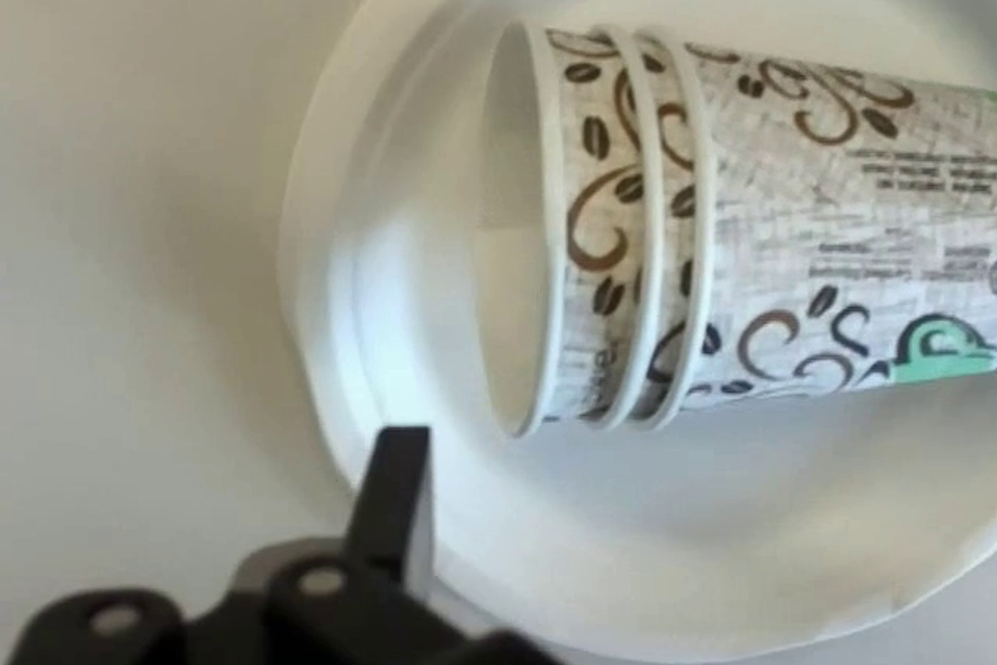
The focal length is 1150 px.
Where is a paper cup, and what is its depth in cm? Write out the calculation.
Position in the image: (572, 194)
Opposite edges: (568, 33), (568, 416)
Size in the image = 416 − 33 = 383 px
Physical size ≈ 7.6 cm
Distance = focal length × physical size / size in the image = 1150 × 7.6 / 383 = 22.8 cm
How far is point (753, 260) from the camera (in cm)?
22.3
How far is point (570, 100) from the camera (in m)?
0.219
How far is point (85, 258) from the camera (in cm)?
29.7
